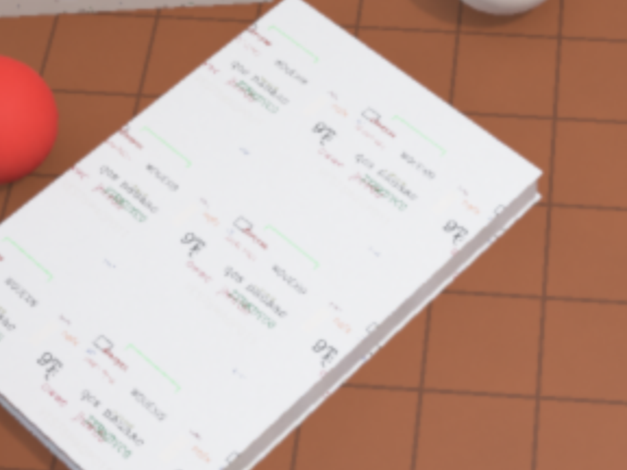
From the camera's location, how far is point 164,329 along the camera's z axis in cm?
72.0

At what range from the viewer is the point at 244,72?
0.796m

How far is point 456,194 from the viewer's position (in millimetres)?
747

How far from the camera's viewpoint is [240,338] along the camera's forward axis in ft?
2.345
